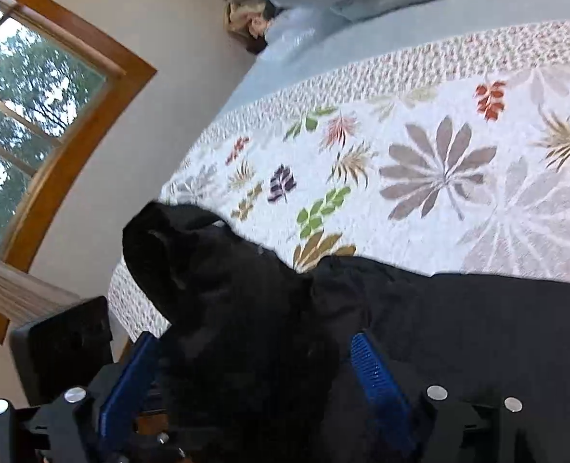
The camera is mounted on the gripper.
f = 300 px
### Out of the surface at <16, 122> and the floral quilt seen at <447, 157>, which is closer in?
The floral quilt seen at <447, 157> is nearer the lens.

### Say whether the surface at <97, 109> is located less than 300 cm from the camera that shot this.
yes

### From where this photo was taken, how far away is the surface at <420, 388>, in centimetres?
7.3 cm from the camera.

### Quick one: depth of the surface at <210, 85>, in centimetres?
154.1 cm or so.

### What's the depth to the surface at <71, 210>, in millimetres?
The camera is 1078 mm from the surface at <71, 210>.

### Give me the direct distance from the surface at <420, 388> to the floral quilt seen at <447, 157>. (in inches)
About 12.6 in, straight-line.

